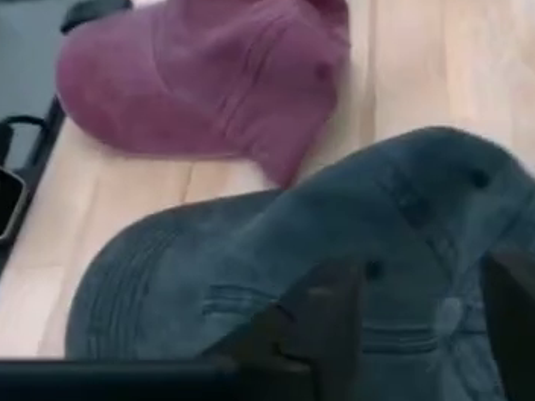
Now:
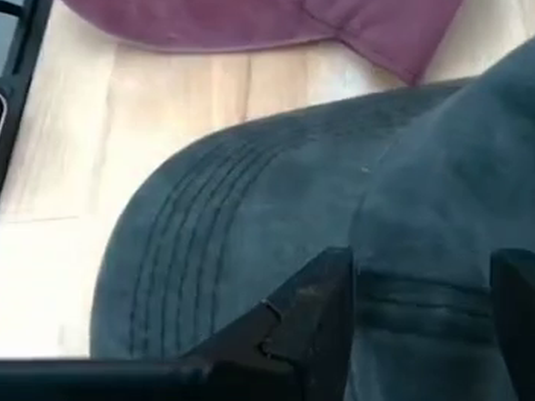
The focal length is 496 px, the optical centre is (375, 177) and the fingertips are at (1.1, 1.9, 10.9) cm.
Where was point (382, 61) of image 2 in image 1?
[269, 170]
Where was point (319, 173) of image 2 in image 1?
[209, 236]
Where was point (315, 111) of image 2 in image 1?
[222, 200]
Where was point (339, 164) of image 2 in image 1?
[226, 231]
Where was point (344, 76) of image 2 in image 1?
[247, 178]
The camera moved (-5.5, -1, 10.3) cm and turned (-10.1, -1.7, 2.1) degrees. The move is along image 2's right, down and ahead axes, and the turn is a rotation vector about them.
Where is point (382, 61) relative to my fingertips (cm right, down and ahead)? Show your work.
In image 1: (269, 170)
Lens distortion: small
Corrected for the turn = (269, 170) rotated by (10.1, 1.7, -2.1) degrees = (281, 85)
Parallax in x = 281 − 382 = -101 px
Pixels from centre = 281 − 375 = -94 px
Depth = (focal length × move right − pixels from centre × move ahead) / parallax = (496 × (-5.5) − (-94) × 10.3) / (-101) = (-2728 − (-968.2)) / (-101) = -1759.8 / (-101) = 17.4 cm
Right of the camera = (x − centre x) × depth / focal length = (382 − 375) × 17.4 / 496 = 0.2 cm
Down from the camera = (y − centre y) × depth / focal length = (61 − 177) × 17.4 / 496 = -4.1 cm
From the fingertips = (right, down, depth) − fingertips = (0.2, -4.1, 17.4) − (1.1, 1.9, 10.9) = (-0.9, -6.0, 6.5) cm
Would the fingertips close on that exact spot? no
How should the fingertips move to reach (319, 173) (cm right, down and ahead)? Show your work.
In image 1: (209, 236)
Lens distortion: small
Corrected for the turn = (209, 236) rotated by (10.1, 1.7, -2.1) degrees = (227, 154)
Parallax in x = 227 − 319 = -92 px
Pixels from centre = 227 − 375 = -148 px
Depth = (focal length × move right − pixels from centre × move ahead) / parallax = (496 × (-5.5) − (-148) × 10.3) / (-92) = (-2728 − (-1524.4)) / (-92) = -1203.6 / (-92) = 13.1 cm
Right of the camera = (x − centre x) × depth / focal length = (319 − 375) × 13.1 / 496 = -1.5 cm
Down from the camera = (y − centre y) × depth / focal length = (173 − 177) × 13.1 / 496 = -0.1 cm
From the fingertips = (right, down, depth) − fingertips = (-1.5, -0.1, 13.1) − (1.1, 1.9, 10.9) = (-2.6, -2.0, 2.2) cm
Would the fingertips close on that exact spot? no
